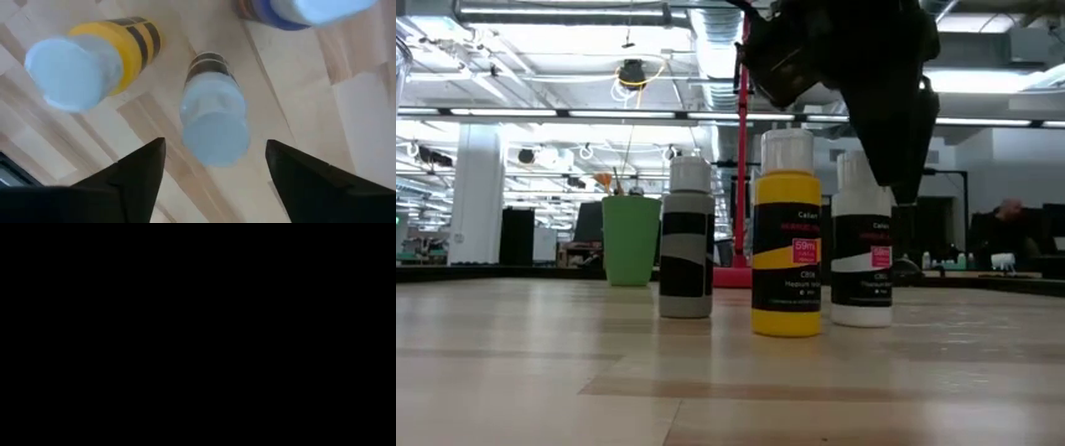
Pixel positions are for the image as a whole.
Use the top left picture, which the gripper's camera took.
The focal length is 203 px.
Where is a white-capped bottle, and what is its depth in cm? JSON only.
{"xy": [213, 118], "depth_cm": 7.6}
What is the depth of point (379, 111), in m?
0.18
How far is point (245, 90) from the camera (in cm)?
17.4
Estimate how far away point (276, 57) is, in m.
0.16
